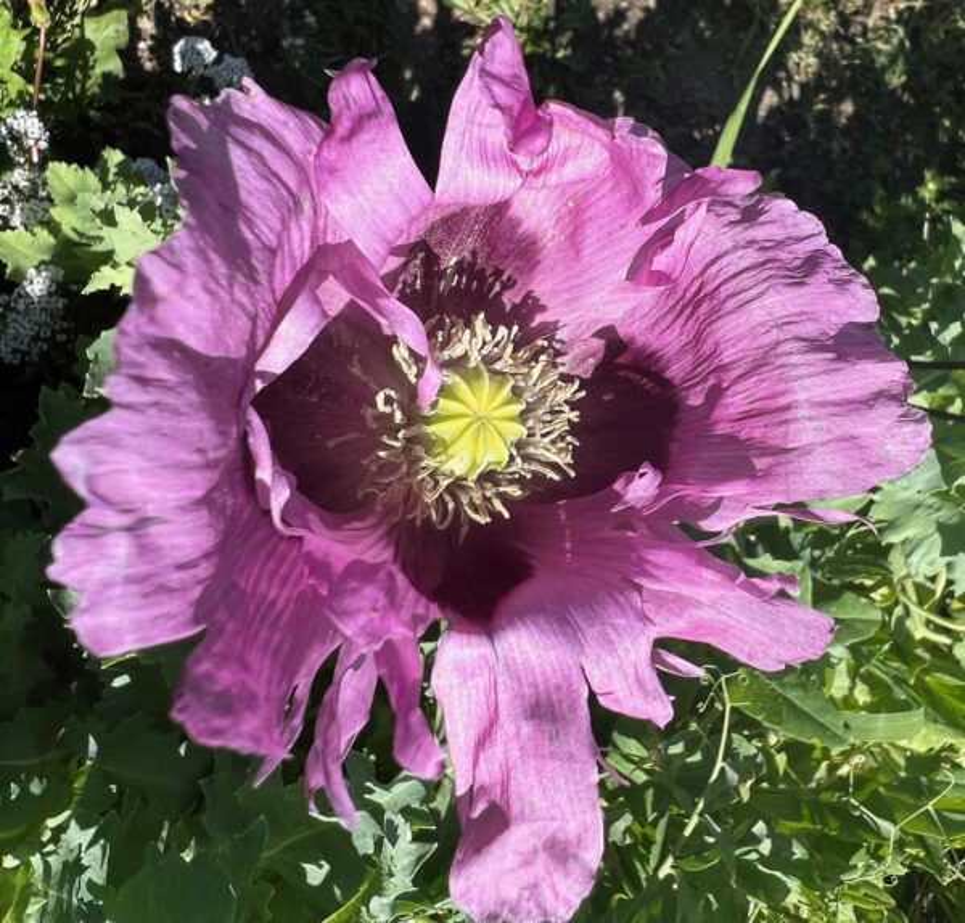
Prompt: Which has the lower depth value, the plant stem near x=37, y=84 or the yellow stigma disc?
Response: the yellow stigma disc

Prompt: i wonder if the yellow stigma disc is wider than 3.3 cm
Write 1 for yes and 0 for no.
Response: 0

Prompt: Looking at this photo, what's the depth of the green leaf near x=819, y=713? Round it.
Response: 27 cm

